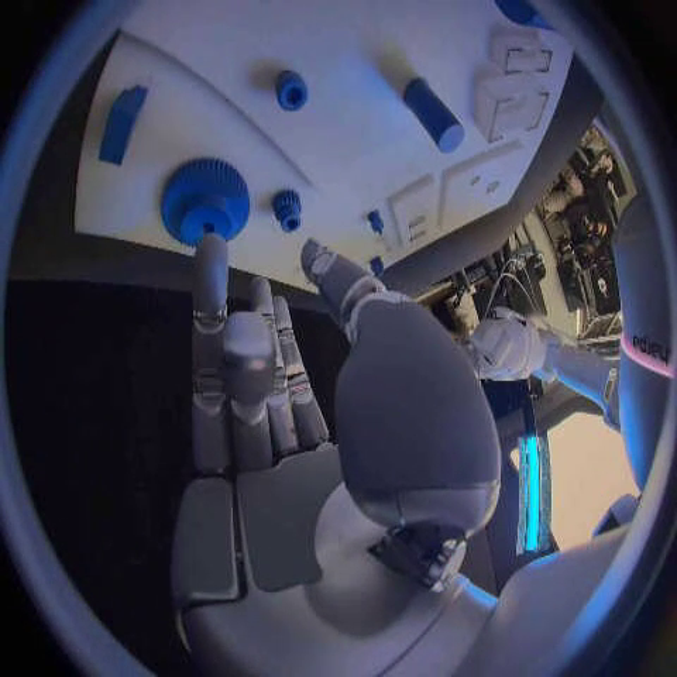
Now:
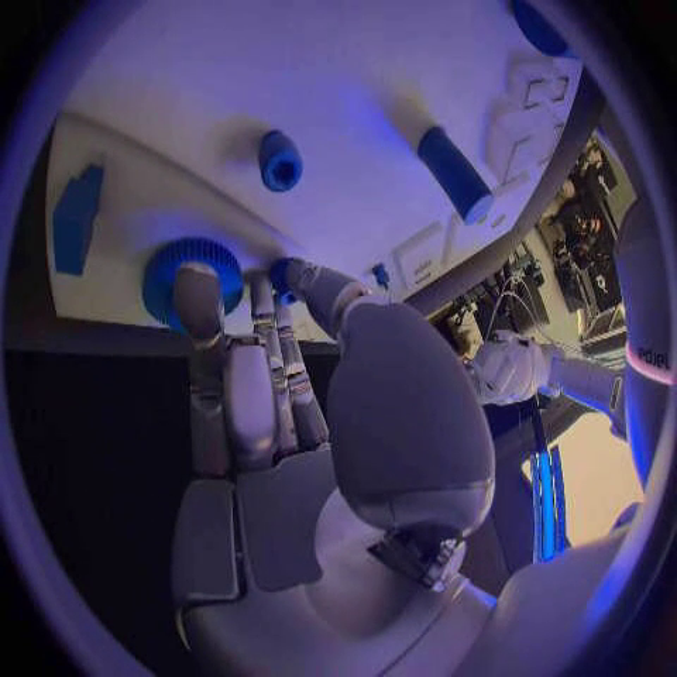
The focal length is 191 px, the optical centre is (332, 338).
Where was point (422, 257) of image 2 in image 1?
[416, 211]
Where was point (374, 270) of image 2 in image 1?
[369, 216]
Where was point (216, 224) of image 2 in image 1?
[233, 145]
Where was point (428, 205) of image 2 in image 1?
[419, 154]
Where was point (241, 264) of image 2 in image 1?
[250, 188]
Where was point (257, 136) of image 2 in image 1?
[275, 72]
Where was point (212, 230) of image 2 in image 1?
[228, 150]
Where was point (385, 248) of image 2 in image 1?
[380, 194]
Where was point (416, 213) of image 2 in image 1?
[409, 161]
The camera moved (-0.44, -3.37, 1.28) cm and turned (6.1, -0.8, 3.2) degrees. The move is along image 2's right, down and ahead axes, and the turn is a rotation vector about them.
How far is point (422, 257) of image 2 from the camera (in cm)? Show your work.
Same point in image 1: (416, 211)
Lens distortion: too large to triangulate
Depth by eye ~ 18.8 cm
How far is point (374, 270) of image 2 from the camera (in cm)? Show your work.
Same point in image 1: (369, 216)
Lens distortion: too large to triangulate
Depth by eye ~ 18.6 cm
